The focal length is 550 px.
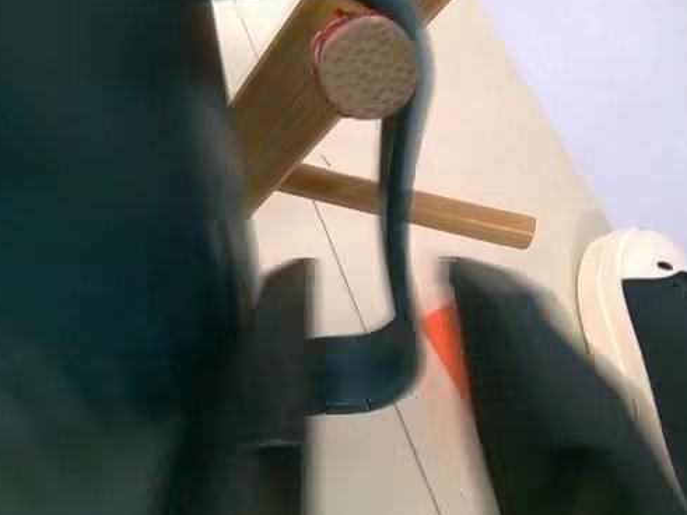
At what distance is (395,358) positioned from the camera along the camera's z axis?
0.326ft

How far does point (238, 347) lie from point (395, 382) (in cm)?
3.9

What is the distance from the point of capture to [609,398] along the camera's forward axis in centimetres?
6.5

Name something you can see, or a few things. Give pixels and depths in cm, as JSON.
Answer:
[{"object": "red-tipped peg", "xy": [364, 63], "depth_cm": 6.4}]

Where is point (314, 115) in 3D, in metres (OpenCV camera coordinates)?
(-0.007, -0.034, 0.131)

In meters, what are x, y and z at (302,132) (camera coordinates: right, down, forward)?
(-0.010, -0.031, 0.135)

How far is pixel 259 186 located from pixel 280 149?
0.049 ft

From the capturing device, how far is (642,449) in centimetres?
6.2

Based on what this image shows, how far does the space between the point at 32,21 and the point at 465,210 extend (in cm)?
12.4

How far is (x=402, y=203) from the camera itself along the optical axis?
0.09 m

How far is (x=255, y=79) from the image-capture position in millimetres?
127

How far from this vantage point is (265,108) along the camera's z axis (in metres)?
0.13

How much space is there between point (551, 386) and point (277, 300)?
0.126 ft

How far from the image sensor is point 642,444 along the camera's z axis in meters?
0.06

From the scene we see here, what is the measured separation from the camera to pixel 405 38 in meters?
0.06
